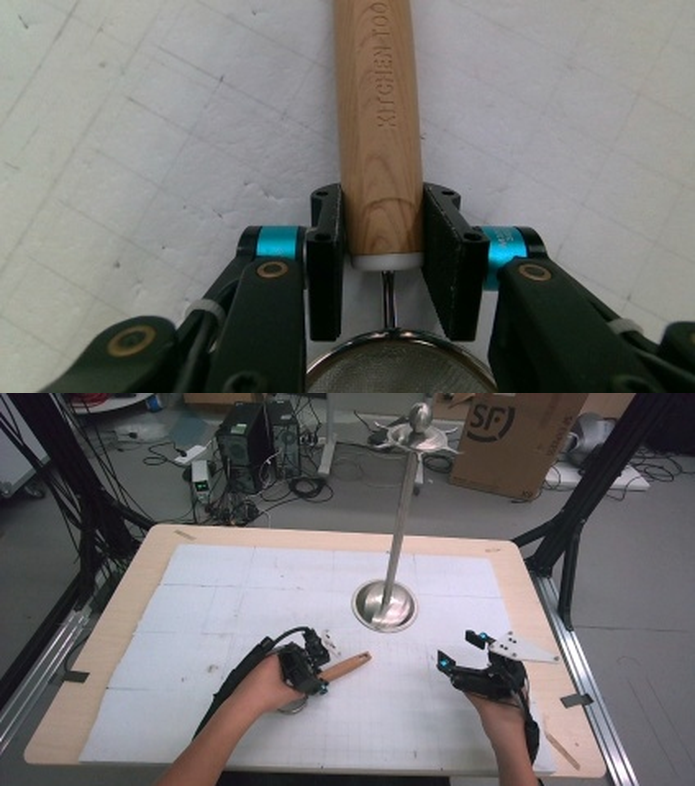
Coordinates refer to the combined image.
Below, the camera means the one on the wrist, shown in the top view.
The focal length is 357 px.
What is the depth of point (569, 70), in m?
0.11
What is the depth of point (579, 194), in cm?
10.9
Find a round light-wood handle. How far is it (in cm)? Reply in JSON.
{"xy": [377, 123], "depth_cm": 8.5}
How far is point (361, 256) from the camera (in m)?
0.08
